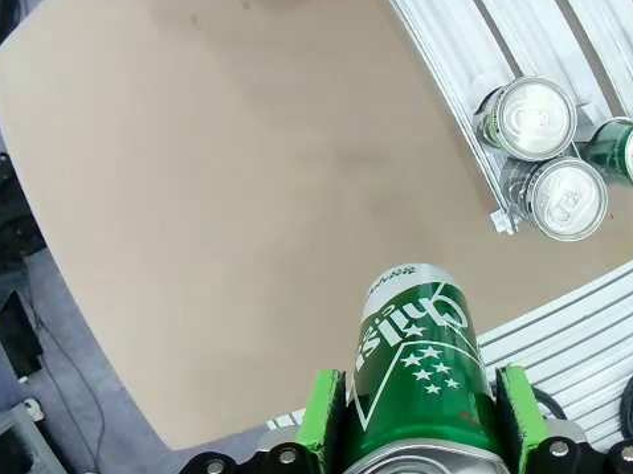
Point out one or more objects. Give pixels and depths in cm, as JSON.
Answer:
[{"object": "green can", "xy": [417, 368], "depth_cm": 12.8}]

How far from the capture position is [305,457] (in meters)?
0.099

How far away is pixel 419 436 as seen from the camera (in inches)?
4.11

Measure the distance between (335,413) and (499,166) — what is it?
1.131 ft

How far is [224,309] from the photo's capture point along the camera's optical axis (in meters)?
0.509

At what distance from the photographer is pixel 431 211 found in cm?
44.4

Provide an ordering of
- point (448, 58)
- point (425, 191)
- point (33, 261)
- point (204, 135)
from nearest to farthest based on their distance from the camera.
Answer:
point (448, 58) < point (425, 191) < point (204, 135) < point (33, 261)

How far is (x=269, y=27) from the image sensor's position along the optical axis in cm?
44.0

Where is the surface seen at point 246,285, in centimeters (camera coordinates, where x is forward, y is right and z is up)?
(49.7, -7.3, -5.0)

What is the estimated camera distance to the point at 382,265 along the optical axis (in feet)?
1.522

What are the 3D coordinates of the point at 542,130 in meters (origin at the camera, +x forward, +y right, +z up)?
(0.274, 0.141, 0.068)

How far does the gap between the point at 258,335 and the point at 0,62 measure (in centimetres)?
49.5

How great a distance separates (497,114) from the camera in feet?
0.921

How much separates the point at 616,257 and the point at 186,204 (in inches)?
17.53

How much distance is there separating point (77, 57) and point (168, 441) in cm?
48.9

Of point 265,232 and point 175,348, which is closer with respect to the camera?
point 265,232

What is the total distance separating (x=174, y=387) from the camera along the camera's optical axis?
0.546 metres

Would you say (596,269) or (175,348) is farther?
(175,348)
